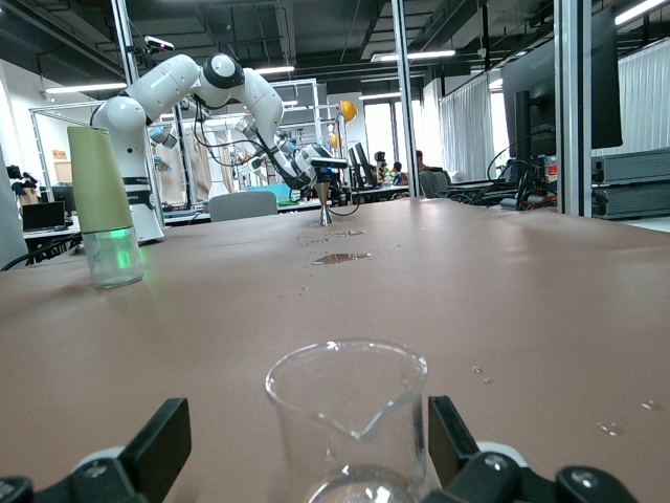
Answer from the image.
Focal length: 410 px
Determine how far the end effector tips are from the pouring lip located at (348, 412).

56 mm

